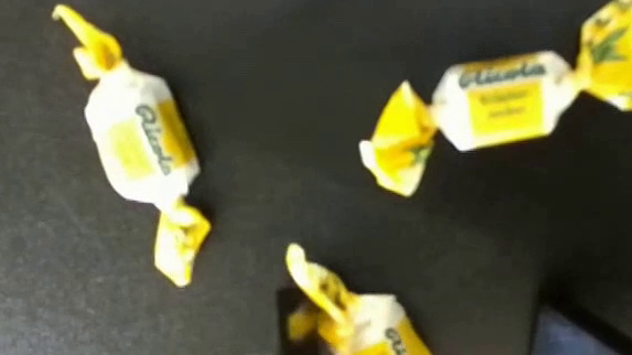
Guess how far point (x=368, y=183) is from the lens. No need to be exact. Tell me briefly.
Point (x=368, y=183) has a depth from the camera of 16 centimeters.
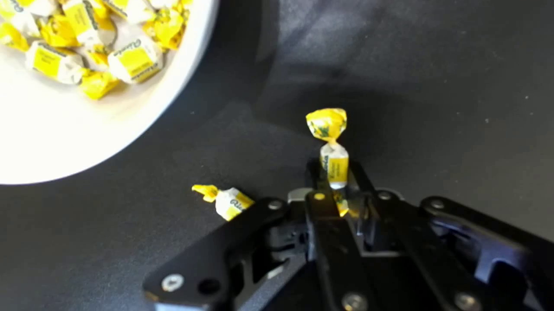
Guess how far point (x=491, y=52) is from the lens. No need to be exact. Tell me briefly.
Point (x=491, y=52) has a depth from the camera of 15 centimeters.
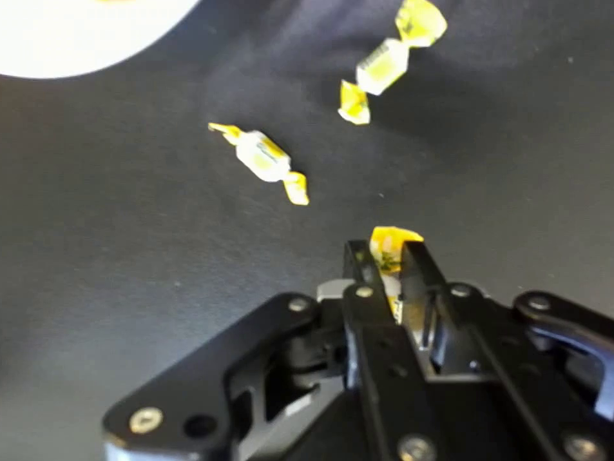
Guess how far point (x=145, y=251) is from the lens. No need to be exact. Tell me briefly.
Point (x=145, y=251) has a depth from the camera of 27 centimeters.
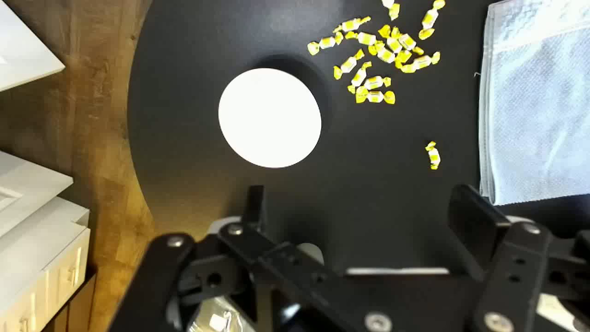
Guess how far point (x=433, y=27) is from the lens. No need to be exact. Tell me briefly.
Point (x=433, y=27) has a depth from the camera of 49 centimeters.
